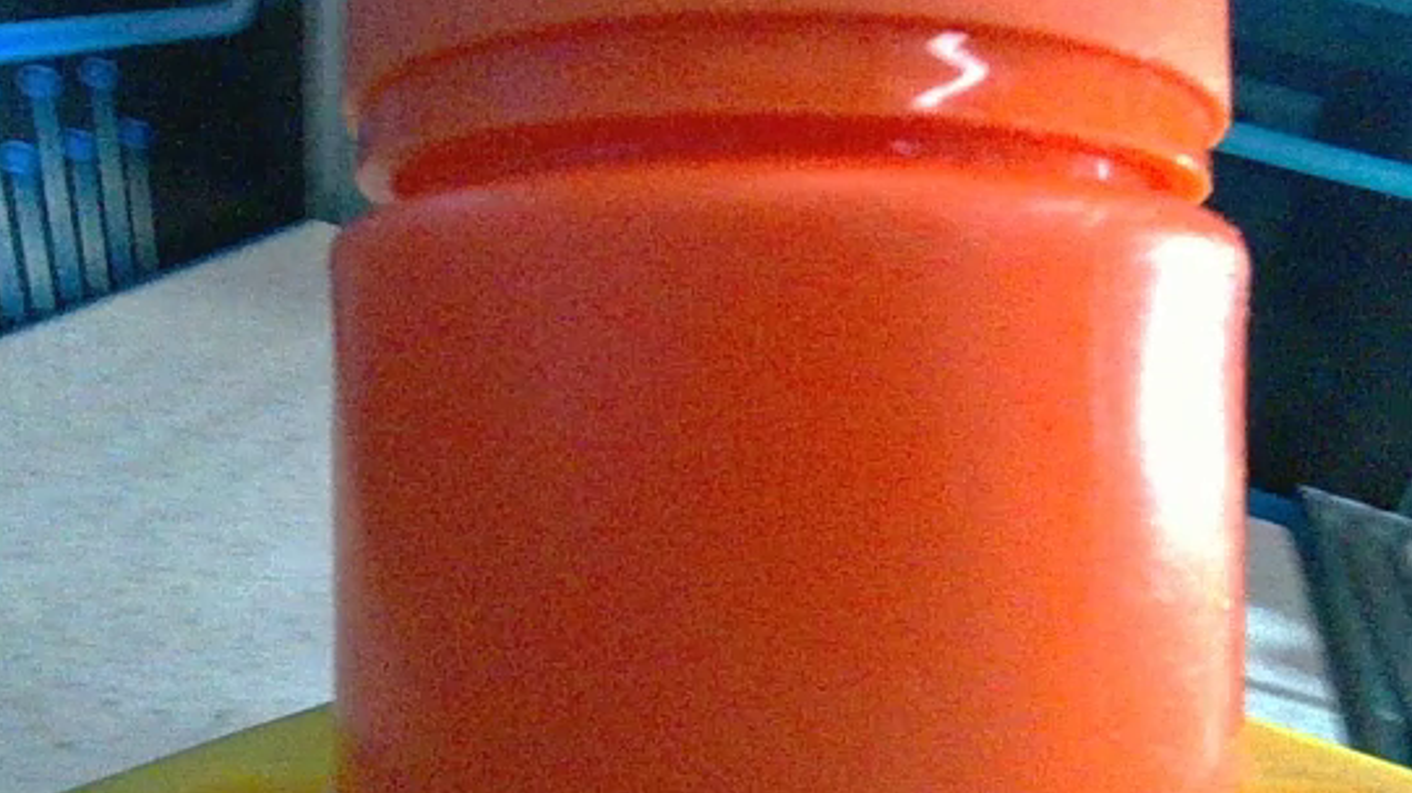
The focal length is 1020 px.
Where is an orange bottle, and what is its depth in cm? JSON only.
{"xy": [792, 293], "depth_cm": 4.4}
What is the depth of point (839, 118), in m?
0.047
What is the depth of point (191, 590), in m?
0.411
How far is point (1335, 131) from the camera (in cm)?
58.2
